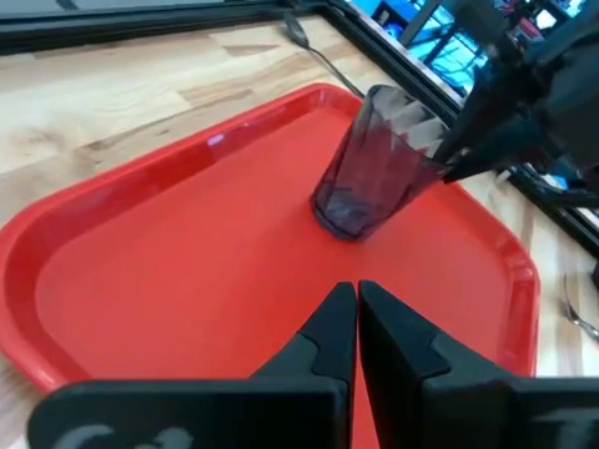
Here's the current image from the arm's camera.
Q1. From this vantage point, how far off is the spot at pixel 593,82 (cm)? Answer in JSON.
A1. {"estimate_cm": 21.1}

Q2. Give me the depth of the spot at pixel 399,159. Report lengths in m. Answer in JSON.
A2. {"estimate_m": 0.295}

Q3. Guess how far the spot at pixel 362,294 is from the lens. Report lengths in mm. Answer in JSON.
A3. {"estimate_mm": 95}

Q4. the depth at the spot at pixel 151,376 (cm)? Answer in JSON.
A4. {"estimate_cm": 22.9}

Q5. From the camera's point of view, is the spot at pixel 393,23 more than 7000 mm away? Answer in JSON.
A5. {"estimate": false}

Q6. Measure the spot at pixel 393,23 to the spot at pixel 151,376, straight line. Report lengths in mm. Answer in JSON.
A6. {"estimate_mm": 2852}

